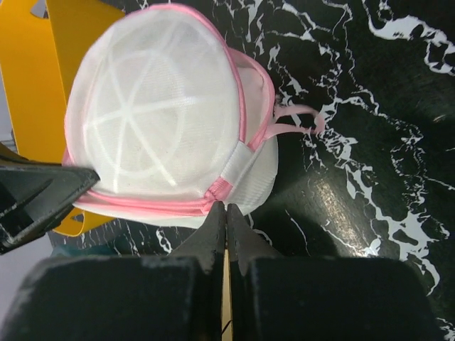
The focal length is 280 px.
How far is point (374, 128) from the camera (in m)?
0.222
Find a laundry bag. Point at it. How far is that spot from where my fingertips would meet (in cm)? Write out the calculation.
Where the fingertips would meet: at (227, 209), depth ≈ 14.9 cm
Laundry bag: at (173, 113), depth ≈ 17.5 cm
Forward = object depth − fingertip depth = 17.5 − 14.9 = 2.6 cm
Right of the fingertips ≈ -3.4 cm
Down from the fingertips ≈ -5.7 cm
Straight-line distance = √(forward² + right² + down²) = √(2.6² + (-3.4)² + (-5.7)²) = 7.1 cm
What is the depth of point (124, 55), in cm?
19.4
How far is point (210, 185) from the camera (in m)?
0.171
